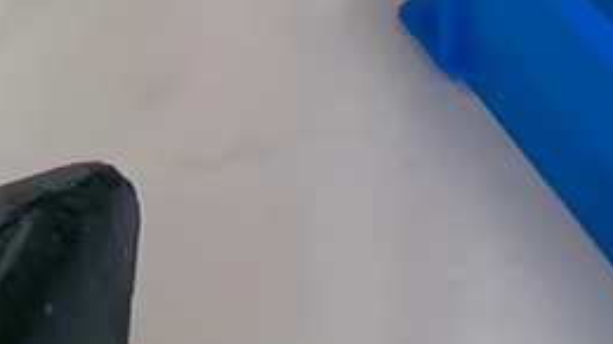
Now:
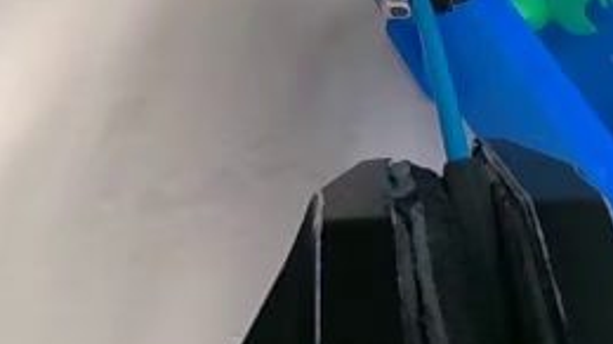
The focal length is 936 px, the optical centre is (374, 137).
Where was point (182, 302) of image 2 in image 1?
[219, 255]
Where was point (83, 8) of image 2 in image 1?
[103, 3]
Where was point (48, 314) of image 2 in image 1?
hidden
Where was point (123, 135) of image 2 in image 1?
[151, 112]
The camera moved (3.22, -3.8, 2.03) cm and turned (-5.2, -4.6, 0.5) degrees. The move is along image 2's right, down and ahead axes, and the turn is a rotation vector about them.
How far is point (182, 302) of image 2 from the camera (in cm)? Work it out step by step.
In image 1: (219, 255)
Lens distortion: small
Corrected for the turn = (219, 255) rotated by (5.2, 4.6, -0.5) degrees = (297, 170)
Shift in y = 170 − 302 = -132 px
Pixels from centre = 170 − 137 = 33 px
Depth = (focal length × move down − pixels from centre × move ahead) ÷ shift = (936 × (-3.8) − 33 × 2.03) ÷ (-132) = (-3556.8 − 66.99) ÷ (-132) = -3623.79 ÷ (-132) = 27.5 cm
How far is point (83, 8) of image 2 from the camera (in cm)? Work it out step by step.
In image 1: (103, 3)
Lens distortion: small
Corrected for the turn = (103, 3) rotated by (5.2, 4.6, -0.5) degrees = (177, -79)
Shift in x = 177 − 83 = 94 px
Pixels from centre = 177 − 374 = -197 px
Depth = (focal length × move right − pixels from centre × move ahead) ÷ shift = (936 × 3.22 − (-197) × 2.03) ÷ 94 = (3013.92 − (-399.91)) ÷ 94 = 3413.83 ÷ 94 = 36.3 cm
